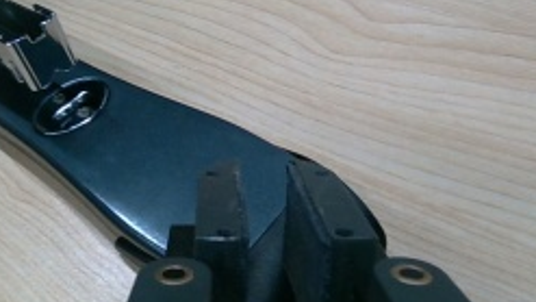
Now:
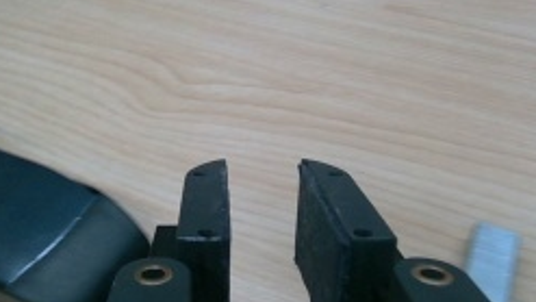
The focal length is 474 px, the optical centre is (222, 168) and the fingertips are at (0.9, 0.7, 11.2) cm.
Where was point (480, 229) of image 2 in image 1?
out of view
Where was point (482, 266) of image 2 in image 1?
out of view
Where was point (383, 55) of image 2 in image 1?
out of view
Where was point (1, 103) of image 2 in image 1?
[141, 39]
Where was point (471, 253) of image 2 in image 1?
out of view
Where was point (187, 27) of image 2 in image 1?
out of view
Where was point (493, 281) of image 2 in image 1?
out of view
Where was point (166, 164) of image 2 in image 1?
[369, 122]
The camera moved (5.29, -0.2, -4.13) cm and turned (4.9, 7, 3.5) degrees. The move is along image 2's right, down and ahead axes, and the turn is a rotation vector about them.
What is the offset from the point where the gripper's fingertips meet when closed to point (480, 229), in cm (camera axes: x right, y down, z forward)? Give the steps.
Same point in image 1: out of view, so can't triangulate
Depth by eye ≈ 15.2 cm
Right of the camera = (x − centre x) × depth / focal length = (480 − 222) × 15.2 / 474 = 8.3 cm
Down from the camera = (y − centre y) × depth / focal length = (229 − 168) × 15.2 / 474 = 2.0 cm
Offset = (right, down, depth) − fingertips = (8.3, 2.0, 15.2) − (0.9, 0.7, 11.2) = (7.4, 1.3, 4.0) cm
Would closing now pinch that exact spot? no
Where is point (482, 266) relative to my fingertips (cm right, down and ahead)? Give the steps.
Same point in image 1: out of view, so can't triangulate
Depth by eye ≈ 14.3 cm
Right of the camera = (x − centre x) × depth / focal length = (482 − 222) × 14.3 / 474 = 7.8 cm
Down from the camera = (y − centre y) × depth / focal length = (266 − 168) × 14.3 / 474 = 3.0 cm
Offset = (right, down, depth) − fingertips = (7.8, 3.0, 14.3) − (0.9, 0.7, 11.2) = (6.9, 2.3, 3.1) cm
Would closing now pinch that exact spot? no
